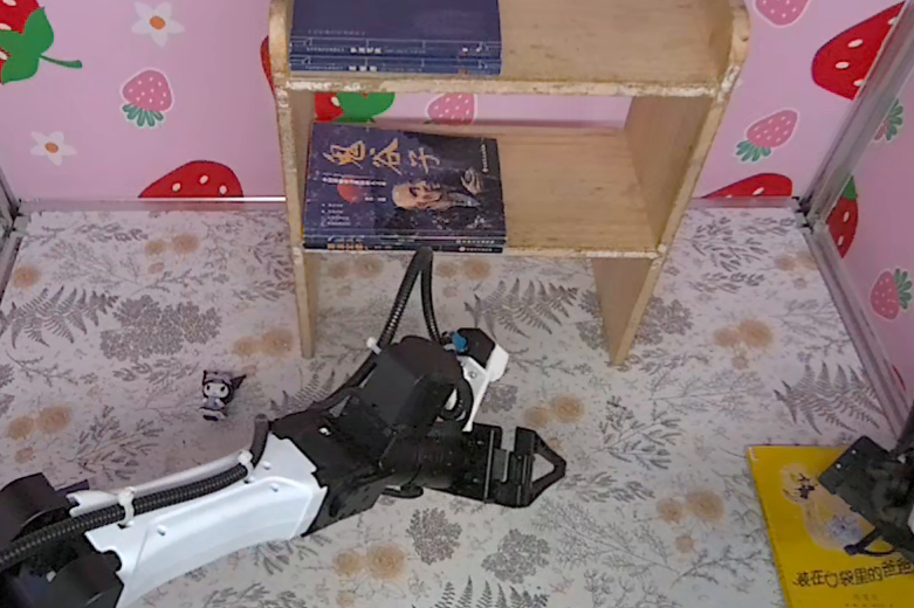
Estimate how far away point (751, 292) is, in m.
1.148
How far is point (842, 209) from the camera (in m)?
1.238
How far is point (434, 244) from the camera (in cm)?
88.8
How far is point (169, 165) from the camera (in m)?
1.230
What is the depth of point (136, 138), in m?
1.191
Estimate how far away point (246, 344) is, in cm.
109.0
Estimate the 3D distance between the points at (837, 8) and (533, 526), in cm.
73.1
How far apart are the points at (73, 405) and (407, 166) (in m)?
0.495
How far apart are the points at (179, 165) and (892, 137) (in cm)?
97.1
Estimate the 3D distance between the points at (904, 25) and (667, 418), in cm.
56.3
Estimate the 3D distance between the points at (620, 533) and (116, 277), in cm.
71.8
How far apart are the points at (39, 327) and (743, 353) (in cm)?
90.3
